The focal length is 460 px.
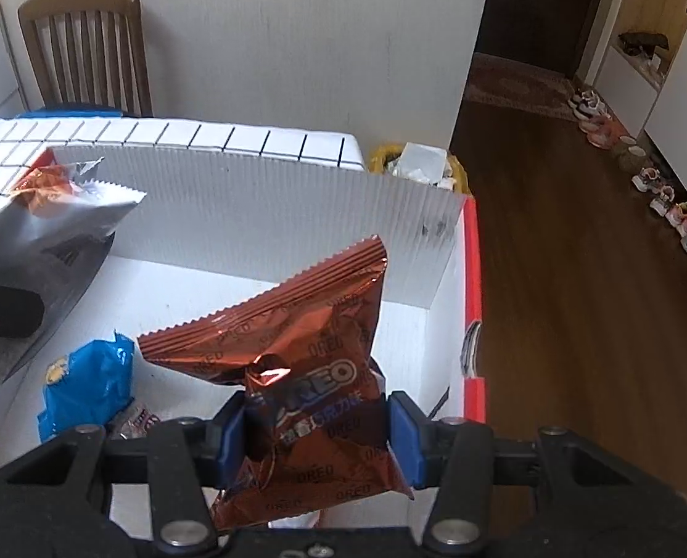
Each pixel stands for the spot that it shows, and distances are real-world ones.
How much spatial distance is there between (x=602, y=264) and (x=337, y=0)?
1253 mm

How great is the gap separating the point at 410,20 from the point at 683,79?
59.74 inches

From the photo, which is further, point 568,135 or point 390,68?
point 568,135

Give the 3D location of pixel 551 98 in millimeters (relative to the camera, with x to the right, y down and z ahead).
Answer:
(1177, -1019, 2267)

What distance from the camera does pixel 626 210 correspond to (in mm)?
1725

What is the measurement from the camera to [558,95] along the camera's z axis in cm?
230.7

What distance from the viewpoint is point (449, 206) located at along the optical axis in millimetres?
259

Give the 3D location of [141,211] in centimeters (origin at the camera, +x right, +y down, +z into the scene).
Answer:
(-14.0, -4.8, 29.5)

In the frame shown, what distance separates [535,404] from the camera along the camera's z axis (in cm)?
111.8

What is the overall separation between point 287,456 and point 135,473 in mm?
49

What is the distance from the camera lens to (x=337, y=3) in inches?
37.20

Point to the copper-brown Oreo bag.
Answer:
(295, 341)

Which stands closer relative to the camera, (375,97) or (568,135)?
(375,97)

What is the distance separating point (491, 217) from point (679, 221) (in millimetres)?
971

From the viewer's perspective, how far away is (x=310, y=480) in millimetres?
123

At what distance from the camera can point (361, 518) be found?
0.766 ft

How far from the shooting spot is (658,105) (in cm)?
173.7

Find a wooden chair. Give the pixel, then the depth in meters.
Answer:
(84, 46), 0.979 meters
